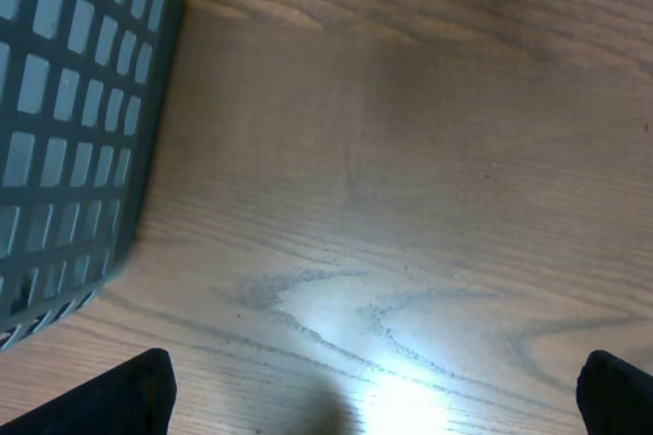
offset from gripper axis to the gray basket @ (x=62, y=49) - 15.4 centimetres to the left; 5.9 centimetres up
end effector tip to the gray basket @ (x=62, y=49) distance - 22.7 centimetres
